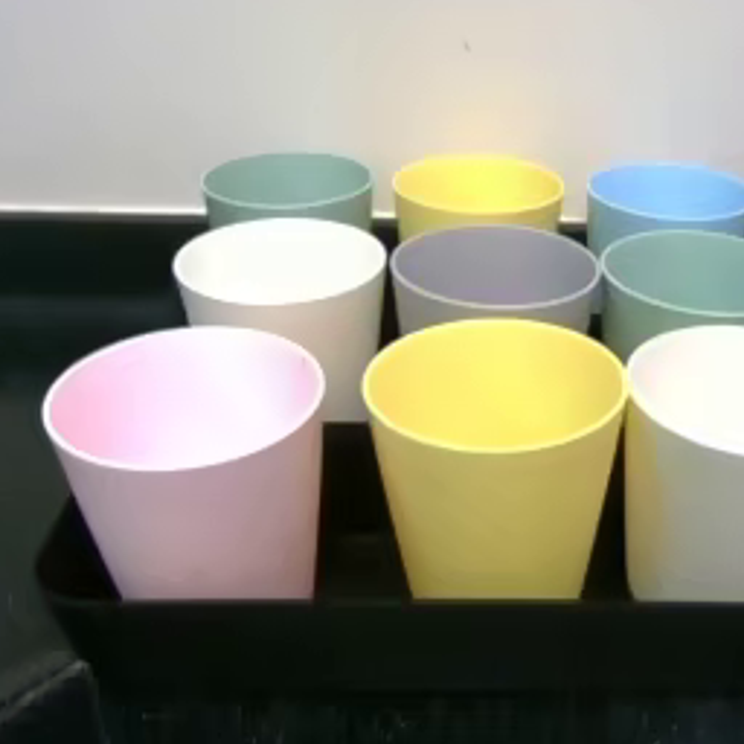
Could you tell me the width of the yellow cup near (495,393) in centimetres? Tell me briefly.
Answer:
A grasp on the yellow cup near (495,393) requires a jaw opening of about 6.6 centimetres.
gripper aperture needed for the pink cup near (184,434) in centimetres? Tell me briefly.
Answer:
In reality, the pink cup near (184,434) is 6.6 centimetres wide.
What's the camera's distance to the pink cup near (184,434) in centimetres? Tell me briefly.
Answer:
In this image, the depth of the pink cup near (184,434) is roughly 30.0 centimetres.
